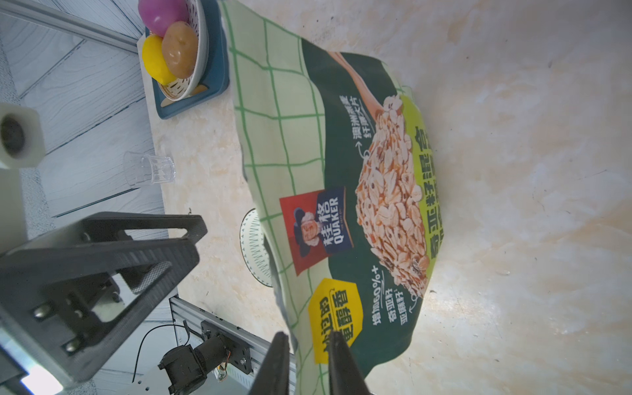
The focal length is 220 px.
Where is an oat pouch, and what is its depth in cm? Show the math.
Pixel: (339, 169)
Edges: (310, 43), (384, 361)
Size in the image = sqrt((384 - 310)^2 + (361 - 43)^2) = 326 px
Physical size ≈ 18.4 cm
Depth = focal length * physical size / size in the image = 220 * 18.4 / 326 = 12.4 cm
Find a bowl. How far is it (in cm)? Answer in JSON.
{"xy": [178, 89], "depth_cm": 47.1}
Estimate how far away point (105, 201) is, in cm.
65.4
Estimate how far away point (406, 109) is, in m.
0.177
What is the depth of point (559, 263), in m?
0.193
